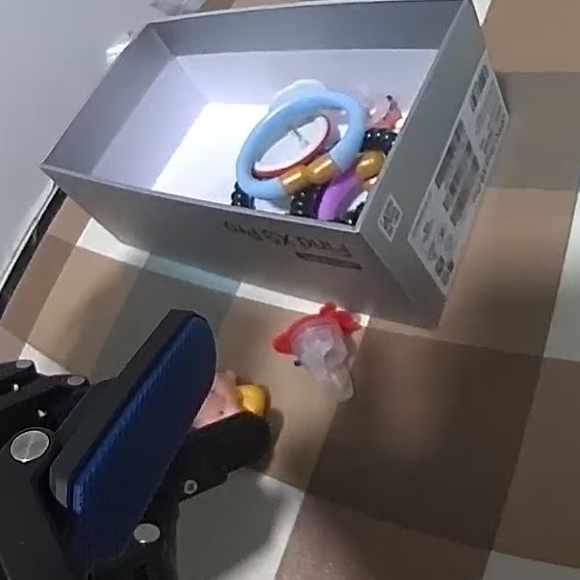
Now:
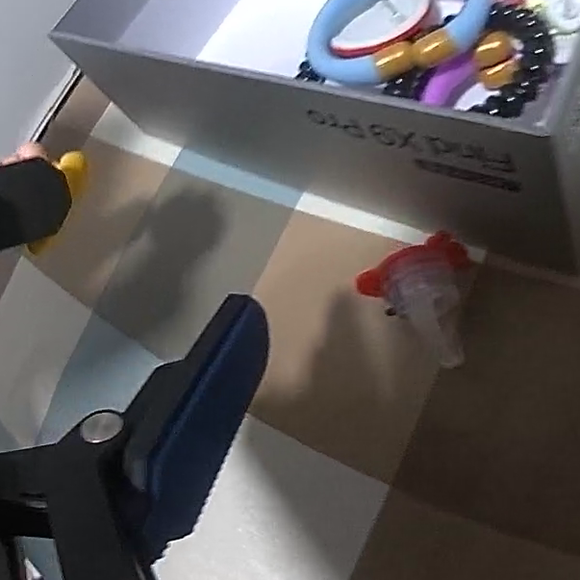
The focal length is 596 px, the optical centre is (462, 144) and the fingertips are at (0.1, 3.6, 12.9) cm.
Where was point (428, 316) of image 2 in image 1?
[322, 365]
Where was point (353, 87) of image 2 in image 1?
[268, 201]
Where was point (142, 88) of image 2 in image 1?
[115, 207]
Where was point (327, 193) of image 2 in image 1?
[257, 282]
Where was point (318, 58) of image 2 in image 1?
[243, 180]
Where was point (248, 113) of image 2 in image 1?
[194, 227]
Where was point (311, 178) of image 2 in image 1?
[245, 271]
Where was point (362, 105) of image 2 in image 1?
[255, 218]
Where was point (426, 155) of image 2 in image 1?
[300, 249]
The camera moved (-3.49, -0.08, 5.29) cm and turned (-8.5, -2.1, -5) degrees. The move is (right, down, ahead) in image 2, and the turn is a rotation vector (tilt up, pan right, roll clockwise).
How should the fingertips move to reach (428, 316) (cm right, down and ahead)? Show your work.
Match in image 1: (322, 365)
Lens distortion: too large to triangulate
Estimated depth: about 13.3 cm
Right of the camera: about -0.8 cm
Down from the camera: about 4.0 cm
From the fingertips = (right, down, depth) - fingertips = (-0.8, 4.0, 13.3) - (0.1, 3.6, 12.9) = (-0.9, 0.4, 0.4) cm
Would the fingertips close on that exact spot? yes
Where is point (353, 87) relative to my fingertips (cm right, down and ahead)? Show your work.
Match in image 1: (268, 201)
Lens distortion: too large to triangulate
Estimated depth: about 16.9 cm
Right of the camera = (x - centre x) * depth / focal length = (353 - 462) * 16.9 / 596 = -3.1 cm
Down from the camera = (y - centre y) * depth / focal length = (87 - 144) * 16.9 / 596 = -1.6 cm
From the fingertips = (right, down, depth) - fingertips = (-3.1, -1.6, 16.9) - (0.1, 3.6, 12.9) = (-3.2, -5.2, 4.0) cm
Would the fingertips close on that exact spot? no
